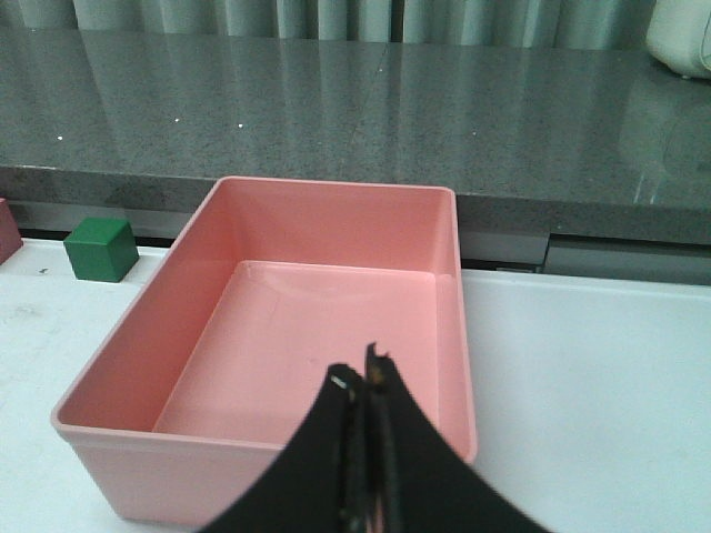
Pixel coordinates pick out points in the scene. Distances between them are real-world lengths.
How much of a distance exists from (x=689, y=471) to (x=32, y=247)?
679 millimetres

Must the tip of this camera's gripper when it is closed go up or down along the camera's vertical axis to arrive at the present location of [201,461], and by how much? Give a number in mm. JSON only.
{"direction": "down", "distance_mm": 87}

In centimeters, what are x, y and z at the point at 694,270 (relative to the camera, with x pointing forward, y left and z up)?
(58.2, -36.2, -1.8)

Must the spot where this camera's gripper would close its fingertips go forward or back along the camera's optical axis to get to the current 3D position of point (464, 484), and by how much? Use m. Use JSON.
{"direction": "back", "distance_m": 0.046}

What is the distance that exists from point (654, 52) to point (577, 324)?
24.51 inches

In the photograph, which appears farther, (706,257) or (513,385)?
(706,257)

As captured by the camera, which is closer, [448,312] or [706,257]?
[448,312]

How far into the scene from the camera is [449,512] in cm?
6.4

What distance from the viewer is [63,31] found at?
104.2cm

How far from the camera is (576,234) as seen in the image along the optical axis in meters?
0.570

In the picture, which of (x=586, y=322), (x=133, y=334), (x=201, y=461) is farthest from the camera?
(x=586, y=322)

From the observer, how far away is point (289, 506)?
66mm

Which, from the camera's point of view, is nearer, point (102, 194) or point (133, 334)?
point (133, 334)

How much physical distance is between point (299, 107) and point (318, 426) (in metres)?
0.715

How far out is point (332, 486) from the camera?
0.071m

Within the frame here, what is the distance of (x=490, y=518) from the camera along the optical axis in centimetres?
6.3

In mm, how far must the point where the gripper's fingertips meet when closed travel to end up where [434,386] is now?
361

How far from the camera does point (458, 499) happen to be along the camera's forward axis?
0.067 m

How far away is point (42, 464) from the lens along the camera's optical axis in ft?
1.340

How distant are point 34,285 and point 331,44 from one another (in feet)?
2.230

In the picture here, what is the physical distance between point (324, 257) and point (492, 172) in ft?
0.675

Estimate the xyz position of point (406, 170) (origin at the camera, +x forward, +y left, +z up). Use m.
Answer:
(0.608, -0.060, 0.093)

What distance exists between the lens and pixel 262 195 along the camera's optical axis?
560mm

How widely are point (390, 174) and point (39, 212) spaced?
403mm

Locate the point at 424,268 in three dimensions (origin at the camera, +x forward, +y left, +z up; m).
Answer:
(0.587, -0.078, -0.016)

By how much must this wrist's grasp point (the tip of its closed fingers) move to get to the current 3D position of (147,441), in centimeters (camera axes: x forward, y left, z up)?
(19.1, 11.7, -7.3)

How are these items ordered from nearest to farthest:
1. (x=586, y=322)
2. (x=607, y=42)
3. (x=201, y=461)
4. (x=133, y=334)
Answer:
(x=201, y=461)
(x=133, y=334)
(x=586, y=322)
(x=607, y=42)
